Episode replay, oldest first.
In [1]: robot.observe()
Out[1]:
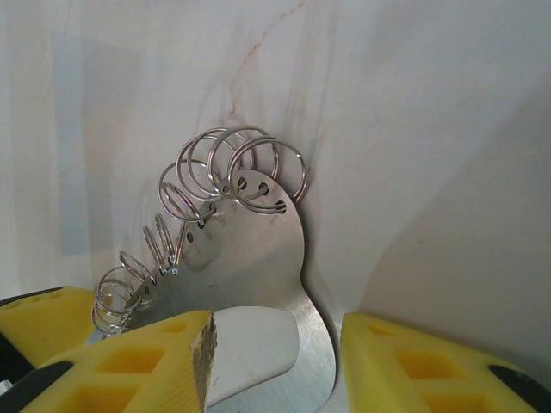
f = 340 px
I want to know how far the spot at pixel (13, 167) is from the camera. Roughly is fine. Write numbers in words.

thirty-four centimetres

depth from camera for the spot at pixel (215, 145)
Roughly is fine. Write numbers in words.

twelve centimetres

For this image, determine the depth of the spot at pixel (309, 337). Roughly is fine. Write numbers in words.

ten centimetres

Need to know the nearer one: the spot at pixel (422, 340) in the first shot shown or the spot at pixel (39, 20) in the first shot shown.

the spot at pixel (422, 340) in the first shot shown

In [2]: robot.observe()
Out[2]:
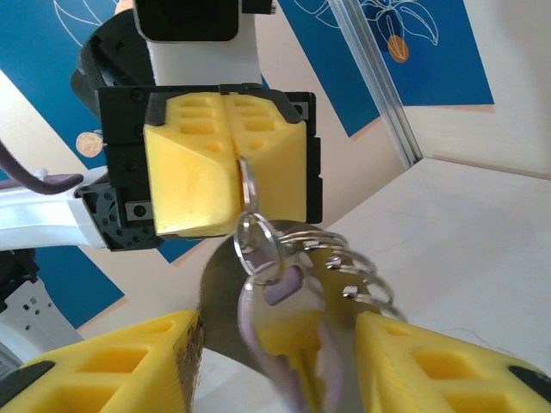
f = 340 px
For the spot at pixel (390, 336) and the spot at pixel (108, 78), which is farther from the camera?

the spot at pixel (108, 78)

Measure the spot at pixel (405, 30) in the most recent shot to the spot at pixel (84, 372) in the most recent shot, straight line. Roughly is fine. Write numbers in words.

seventy-five centimetres

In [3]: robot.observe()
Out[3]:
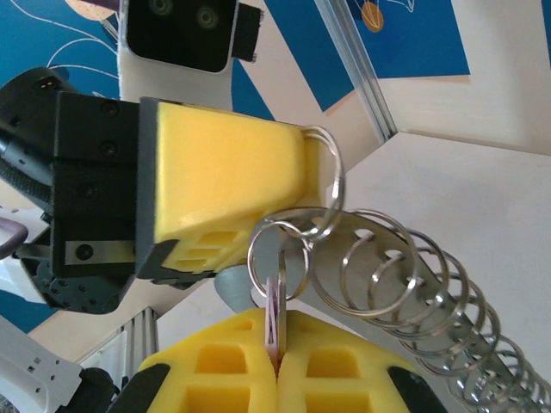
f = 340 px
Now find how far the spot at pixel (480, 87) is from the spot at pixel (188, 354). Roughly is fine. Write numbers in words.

sixty-five centimetres

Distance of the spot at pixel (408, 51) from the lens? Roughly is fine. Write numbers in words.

sixty-four centimetres

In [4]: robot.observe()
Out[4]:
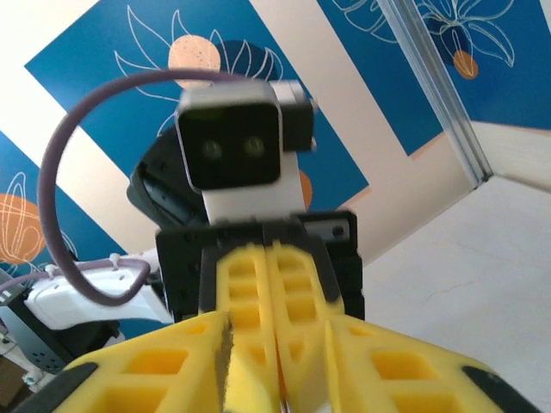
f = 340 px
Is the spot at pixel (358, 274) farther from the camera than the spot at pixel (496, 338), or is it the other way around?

the spot at pixel (496, 338)

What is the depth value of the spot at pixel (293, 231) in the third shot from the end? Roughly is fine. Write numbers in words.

nine centimetres

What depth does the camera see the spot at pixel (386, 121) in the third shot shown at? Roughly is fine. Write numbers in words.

eighty-three centimetres

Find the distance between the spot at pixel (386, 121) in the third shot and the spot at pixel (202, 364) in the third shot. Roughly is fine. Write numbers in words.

eighty-six centimetres

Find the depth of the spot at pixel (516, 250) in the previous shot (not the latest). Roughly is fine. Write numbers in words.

forty-two centimetres

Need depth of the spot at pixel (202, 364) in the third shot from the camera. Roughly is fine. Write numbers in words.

seven centimetres

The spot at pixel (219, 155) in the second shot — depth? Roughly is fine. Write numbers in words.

nine centimetres

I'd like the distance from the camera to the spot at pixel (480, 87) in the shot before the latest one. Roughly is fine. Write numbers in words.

fifty-five centimetres

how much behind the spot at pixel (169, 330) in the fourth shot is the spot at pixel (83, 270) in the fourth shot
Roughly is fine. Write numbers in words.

twenty-eight centimetres

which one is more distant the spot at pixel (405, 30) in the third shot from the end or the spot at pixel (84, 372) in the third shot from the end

the spot at pixel (405, 30) in the third shot from the end

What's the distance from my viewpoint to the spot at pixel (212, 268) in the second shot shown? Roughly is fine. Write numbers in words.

nine centimetres

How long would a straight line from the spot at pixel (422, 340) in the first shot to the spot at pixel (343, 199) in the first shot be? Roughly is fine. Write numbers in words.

four centimetres

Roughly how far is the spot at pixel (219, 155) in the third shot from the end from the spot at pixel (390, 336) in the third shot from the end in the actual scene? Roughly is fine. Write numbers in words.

six centimetres

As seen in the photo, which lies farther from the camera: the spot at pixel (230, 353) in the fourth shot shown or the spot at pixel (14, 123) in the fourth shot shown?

the spot at pixel (14, 123) in the fourth shot shown

